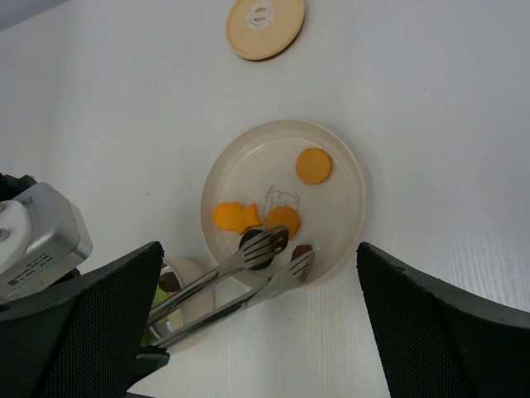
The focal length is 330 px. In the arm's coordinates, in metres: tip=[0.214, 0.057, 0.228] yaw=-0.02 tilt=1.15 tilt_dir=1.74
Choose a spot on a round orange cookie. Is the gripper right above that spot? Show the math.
Round orange cookie: pixel (313, 163)
Spot straight below the gripper: (338, 265)
Error right in the image ≈ -0.023 m
Error up in the image ≈ 0.114 m
Image right, in the arm's axes = (cos(yaw), sin(yaw)) = (cos(-0.02), sin(-0.02)) = (1.000, -0.020)
Image up, in the arm's axes = (-sin(yaw), cos(yaw)) = (0.020, 1.000)
Move = error right * image right + error up * image up = -0.023 * (1.000, -0.020) + 0.114 * (0.020, 1.000) = (-0.021, 0.114) m
Goal = tip + move = (0.214, 0.057) + (-0.021, 0.114) = (0.193, 0.171) m
Length of the move = sqrt((-0.021)^2 + 0.114^2) = 0.116 m
Lined up (within 0.02 m)? 0.116 >= 0.02, so no
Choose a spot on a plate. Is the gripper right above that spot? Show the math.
Plate: pixel (254, 172)
Spot straight below the gripper: (338, 265)
Error right in the image ≈ -0.100 m
Error up in the image ≈ 0.116 m
Image right, in the arm's axes = (cos(yaw), sin(yaw)) = (cos(-0.02), sin(-0.02)) = (1.000, -0.020)
Image up, in the arm's axes = (-sin(yaw), cos(yaw)) = (0.020, 1.000)
Move = error right * image right + error up * image up = -0.100 * (1.000, -0.020) + 0.116 * (0.020, 1.000) = (-0.098, 0.118) m
Goal = tip + move = (0.214, 0.057) + (-0.098, 0.118) = (0.116, 0.175) m
Length of the move = sqrt((-0.098)^2 + 0.118^2) = 0.153 m
Lined up (within 0.02 m)? 0.153 >= 0.02, so no
